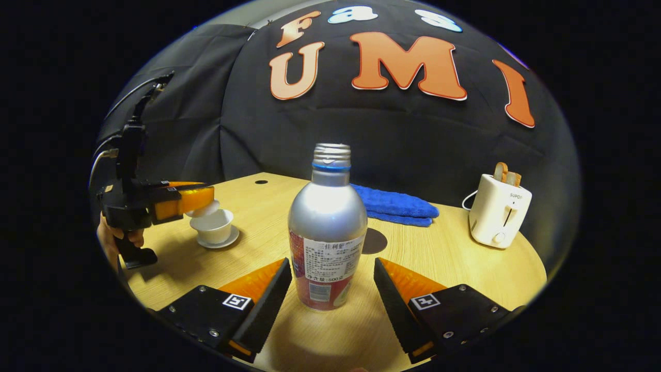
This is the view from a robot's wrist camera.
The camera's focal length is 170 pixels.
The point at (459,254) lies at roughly 208 mm from the camera.
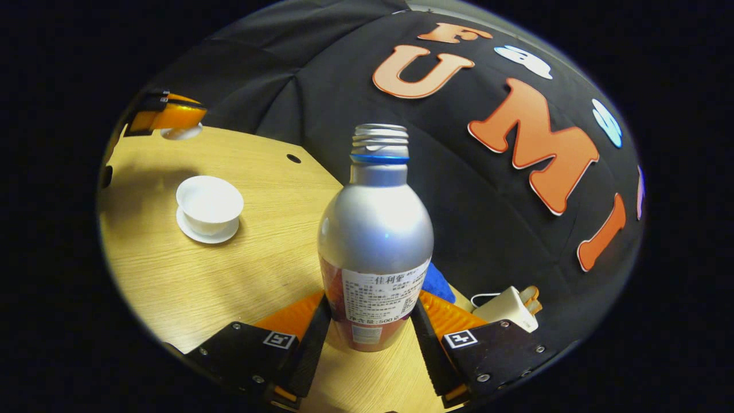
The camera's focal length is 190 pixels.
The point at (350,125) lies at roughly 470 mm from the camera.
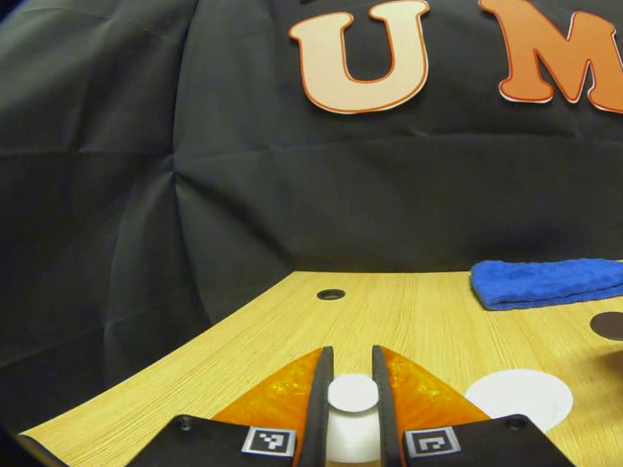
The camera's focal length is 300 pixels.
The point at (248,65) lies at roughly 584 mm from the camera.
